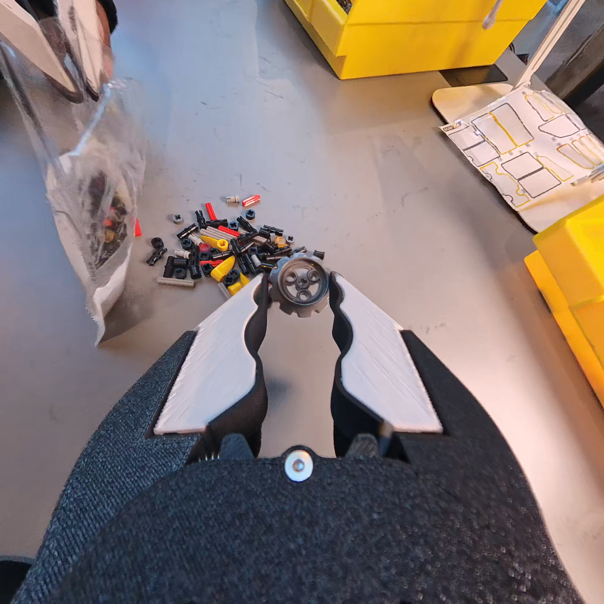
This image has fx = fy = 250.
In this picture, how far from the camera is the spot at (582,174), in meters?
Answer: 0.272 m.
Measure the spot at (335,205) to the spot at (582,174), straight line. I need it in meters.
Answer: 0.281 m.
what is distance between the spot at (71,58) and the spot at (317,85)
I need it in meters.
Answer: 0.237 m.
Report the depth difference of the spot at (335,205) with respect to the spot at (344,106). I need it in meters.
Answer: -0.052 m.
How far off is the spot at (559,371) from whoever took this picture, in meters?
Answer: 0.204 m.
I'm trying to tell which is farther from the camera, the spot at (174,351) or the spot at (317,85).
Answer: The spot at (317,85).
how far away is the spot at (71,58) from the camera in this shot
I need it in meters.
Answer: 0.126 m.
